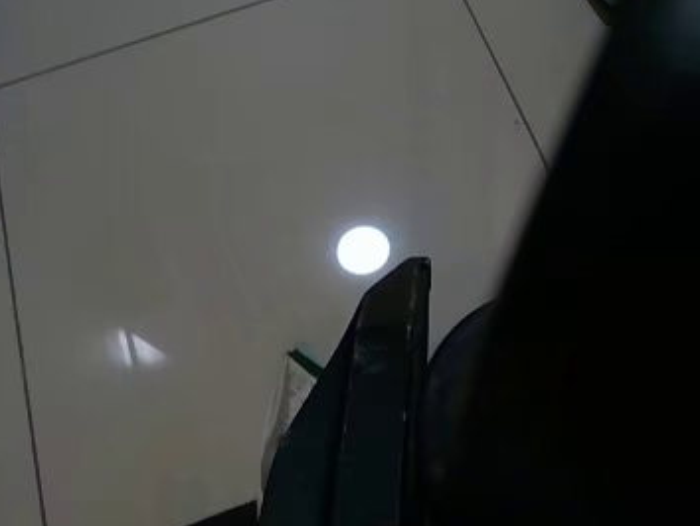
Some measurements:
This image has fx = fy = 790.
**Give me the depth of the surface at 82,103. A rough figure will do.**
The camera is 34 in from the surface at 82,103.

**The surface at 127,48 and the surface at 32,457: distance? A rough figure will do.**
My estimate is 17 in.

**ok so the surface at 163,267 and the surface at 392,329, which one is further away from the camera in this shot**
That's the surface at 163,267.

